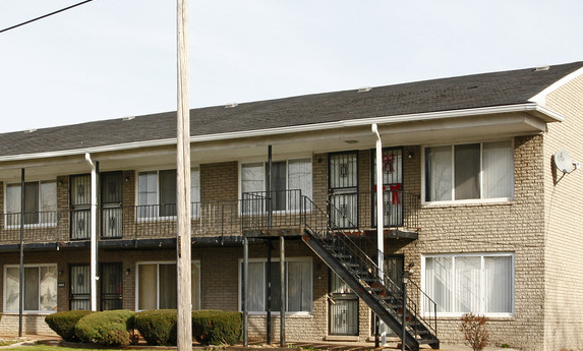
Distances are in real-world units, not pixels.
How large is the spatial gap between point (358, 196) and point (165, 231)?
6.54 metres

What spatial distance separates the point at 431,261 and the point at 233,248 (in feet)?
19.5

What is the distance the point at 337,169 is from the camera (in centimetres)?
2629

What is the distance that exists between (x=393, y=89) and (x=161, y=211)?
7.99 meters

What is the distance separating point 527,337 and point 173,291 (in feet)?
36.2

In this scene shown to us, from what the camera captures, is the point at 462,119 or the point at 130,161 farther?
the point at 130,161

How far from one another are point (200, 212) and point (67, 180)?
5.67 meters

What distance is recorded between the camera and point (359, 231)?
2455 cm

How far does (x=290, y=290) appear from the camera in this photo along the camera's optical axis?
1046 inches

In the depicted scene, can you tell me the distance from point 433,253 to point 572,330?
3.95m

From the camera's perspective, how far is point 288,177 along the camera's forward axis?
27054 mm

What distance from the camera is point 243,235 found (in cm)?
2441

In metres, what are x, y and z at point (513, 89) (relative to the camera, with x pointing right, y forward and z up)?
(5.51, 24.12, 2.14)

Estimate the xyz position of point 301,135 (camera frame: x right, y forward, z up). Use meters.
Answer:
(0.25, 24.64, 1.02)

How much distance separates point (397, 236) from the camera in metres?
24.2

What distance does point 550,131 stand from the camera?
23.9 m

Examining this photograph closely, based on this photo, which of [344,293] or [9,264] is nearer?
[344,293]

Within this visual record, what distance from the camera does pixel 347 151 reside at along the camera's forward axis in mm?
26044

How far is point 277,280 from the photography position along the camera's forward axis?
1052 inches

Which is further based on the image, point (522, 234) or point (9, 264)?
point (9, 264)

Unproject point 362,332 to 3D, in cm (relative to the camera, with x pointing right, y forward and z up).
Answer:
(189, 2524, -417)
